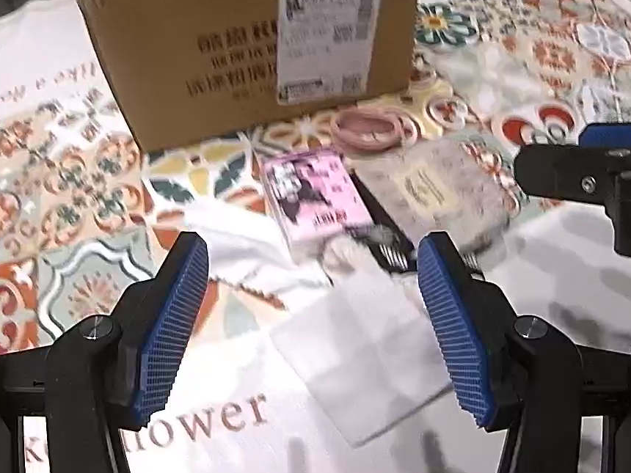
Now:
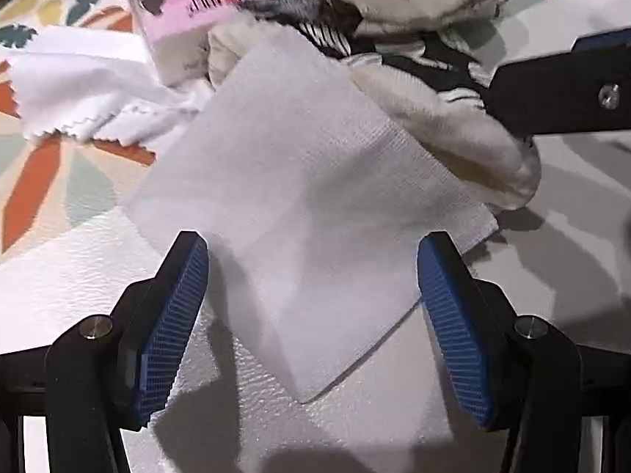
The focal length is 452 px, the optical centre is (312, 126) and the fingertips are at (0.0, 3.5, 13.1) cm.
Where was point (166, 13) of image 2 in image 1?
[300, 223]
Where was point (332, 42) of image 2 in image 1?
[398, 261]
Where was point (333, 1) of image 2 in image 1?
[402, 239]
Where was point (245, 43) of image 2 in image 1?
[351, 263]
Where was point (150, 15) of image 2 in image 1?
[289, 221]
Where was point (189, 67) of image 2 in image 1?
[310, 255]
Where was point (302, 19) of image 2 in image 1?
[382, 244]
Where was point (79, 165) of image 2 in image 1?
[232, 301]
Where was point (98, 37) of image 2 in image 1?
[243, 216]
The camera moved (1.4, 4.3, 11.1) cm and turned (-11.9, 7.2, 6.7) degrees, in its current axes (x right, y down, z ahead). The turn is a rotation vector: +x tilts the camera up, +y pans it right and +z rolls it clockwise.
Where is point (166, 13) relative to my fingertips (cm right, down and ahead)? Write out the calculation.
Match in image 1: (300, 223)
Lens distortion: too large to triangulate
Depth by eye ≈ 14.7 cm
Right of the camera ≈ -5.0 cm
Down from the camera ≈ -3.9 cm
From the fingertips = (right, down, depth) - fingertips = (-5.0, -3.9, 14.7) - (0.0, 3.5, 13.1) = (-5.0, -7.4, 1.6) cm
Between the fingers? no
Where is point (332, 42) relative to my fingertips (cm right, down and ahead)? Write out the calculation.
Match in image 1: (398, 261)
Lens distortion: too large to triangulate
Depth by eye ≈ 13.0 cm
Right of the camera = (x - centre x) * depth / focal length = (332 - 312) * 13.0 / 452 = 0.6 cm
Down from the camera = (y - centre y) * depth / focal length = (42 - 126) * 13.0 / 452 = -2.4 cm
From the fingertips = (right, down, depth) - fingertips = (0.6, -2.4, 13.0) - (0.0, 3.5, 13.1) = (0.6, -5.9, -0.1) cm
Between the fingers? no
